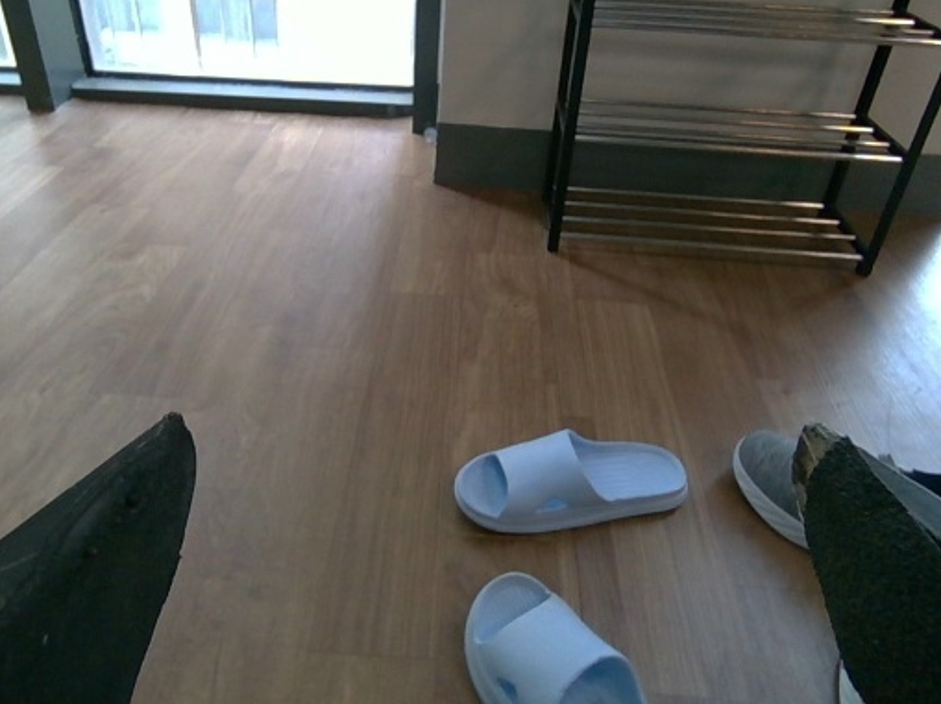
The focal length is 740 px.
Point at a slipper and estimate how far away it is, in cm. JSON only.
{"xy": [562, 479], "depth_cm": 69.4}
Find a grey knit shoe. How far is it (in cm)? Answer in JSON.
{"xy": [764, 451], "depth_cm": 75.7}
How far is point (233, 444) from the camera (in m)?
0.786
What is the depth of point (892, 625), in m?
0.080
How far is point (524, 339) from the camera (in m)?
0.947
